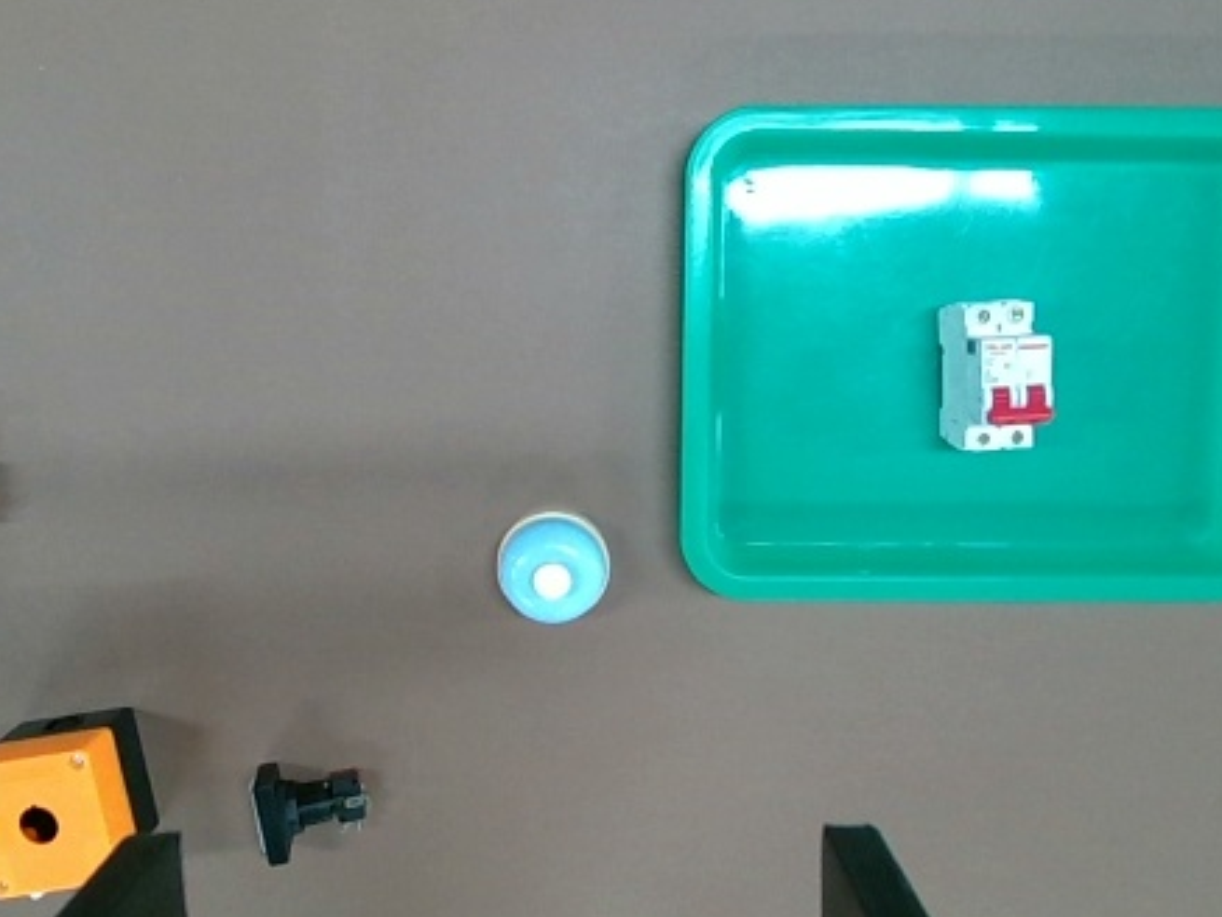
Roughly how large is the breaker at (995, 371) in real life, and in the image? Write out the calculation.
Real span: about 7.7 cm
Opposite edges: (994, 300), (998, 448)
Apparent span = sqrt((998 - 994)^2 + (448 - 300)^2) = 148 px
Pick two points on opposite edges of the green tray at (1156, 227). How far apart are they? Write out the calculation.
Real span: about 26.0 cm
Opposite edges: (1001, 110), (1001, 599)
Apparent span = 599 - 110 = 489 px
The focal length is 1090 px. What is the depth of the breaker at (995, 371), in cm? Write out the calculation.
Depth = focal length * real span / apparent span = 1090 * 7.7 / 148 = 56.7 cm
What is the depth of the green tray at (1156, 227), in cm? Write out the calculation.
Depth = focal length * real span / apparent span = 1090 * 26.0 / 489 = 58.0 cm
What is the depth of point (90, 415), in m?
0.613
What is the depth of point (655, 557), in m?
0.621
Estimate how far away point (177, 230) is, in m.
0.596
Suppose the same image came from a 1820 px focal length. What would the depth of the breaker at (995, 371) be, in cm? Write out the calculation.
Depth = focal length * real span / apparent span = 1820 * 7.7 / 148 = 94.7 cm
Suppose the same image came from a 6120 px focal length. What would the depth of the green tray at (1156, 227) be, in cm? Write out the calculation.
Depth = focal length * real span / apparent span = 6120 * 26.0 / 489 = 325.4 cm
